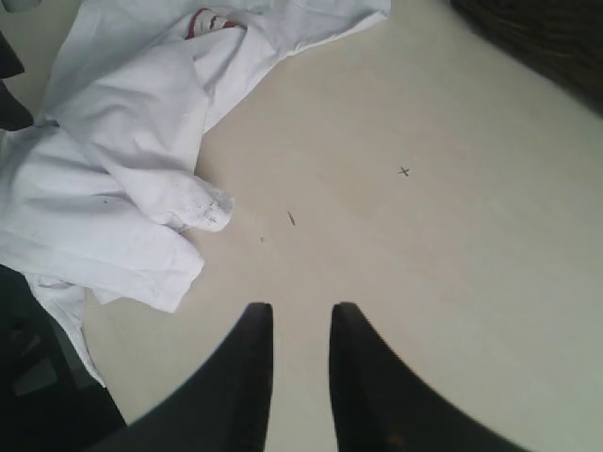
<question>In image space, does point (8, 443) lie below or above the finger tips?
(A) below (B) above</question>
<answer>(A) below</answer>
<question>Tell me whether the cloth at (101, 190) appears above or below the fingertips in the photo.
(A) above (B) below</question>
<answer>(A) above</answer>
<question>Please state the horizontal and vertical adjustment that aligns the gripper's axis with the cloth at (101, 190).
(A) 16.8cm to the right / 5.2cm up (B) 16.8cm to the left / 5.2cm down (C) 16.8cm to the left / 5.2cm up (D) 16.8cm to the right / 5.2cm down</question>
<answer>(B) 16.8cm to the left / 5.2cm down</answer>
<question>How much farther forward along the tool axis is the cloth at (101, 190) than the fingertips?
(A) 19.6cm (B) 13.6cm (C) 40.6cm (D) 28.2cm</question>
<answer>(D) 28.2cm</answer>
